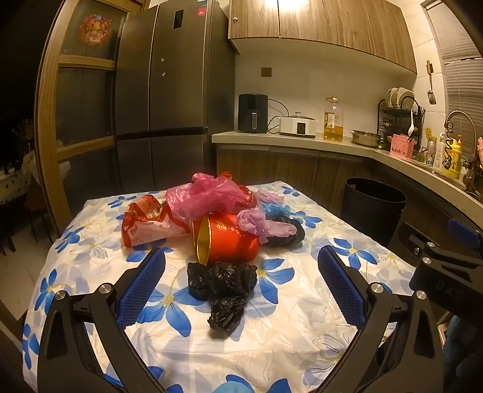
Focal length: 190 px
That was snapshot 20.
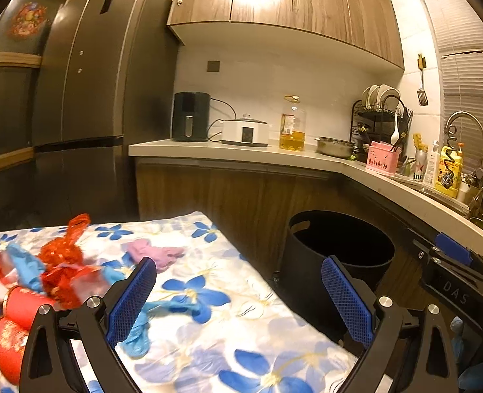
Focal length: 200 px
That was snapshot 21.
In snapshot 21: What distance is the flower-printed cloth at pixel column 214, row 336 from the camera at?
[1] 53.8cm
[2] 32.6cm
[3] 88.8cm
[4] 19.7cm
[4]

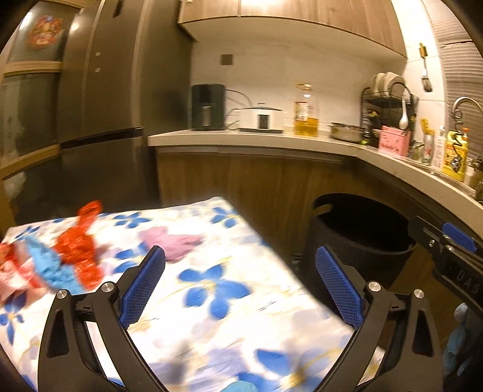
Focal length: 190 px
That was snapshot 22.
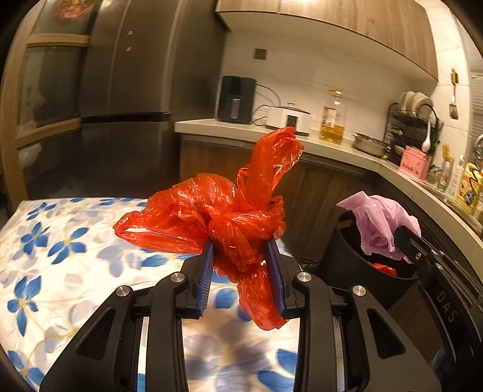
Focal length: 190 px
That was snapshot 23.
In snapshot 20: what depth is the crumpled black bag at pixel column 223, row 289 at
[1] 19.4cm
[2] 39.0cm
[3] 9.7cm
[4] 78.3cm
[1]

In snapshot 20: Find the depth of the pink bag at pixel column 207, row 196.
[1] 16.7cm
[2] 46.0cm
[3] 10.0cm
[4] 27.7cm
[4]

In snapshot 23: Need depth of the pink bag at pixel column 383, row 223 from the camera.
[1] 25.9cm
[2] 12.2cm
[2]

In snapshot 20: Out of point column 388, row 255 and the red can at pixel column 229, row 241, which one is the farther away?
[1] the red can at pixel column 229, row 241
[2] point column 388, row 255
[2]

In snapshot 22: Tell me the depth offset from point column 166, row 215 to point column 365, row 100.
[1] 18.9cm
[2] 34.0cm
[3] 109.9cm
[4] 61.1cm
[4]

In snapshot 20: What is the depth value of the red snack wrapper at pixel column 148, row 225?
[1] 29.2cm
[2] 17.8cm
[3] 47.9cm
[1]

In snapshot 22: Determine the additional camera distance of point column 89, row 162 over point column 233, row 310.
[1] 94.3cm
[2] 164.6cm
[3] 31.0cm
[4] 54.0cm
[4]

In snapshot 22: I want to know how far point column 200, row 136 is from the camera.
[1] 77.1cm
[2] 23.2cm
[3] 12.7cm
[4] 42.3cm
[1]

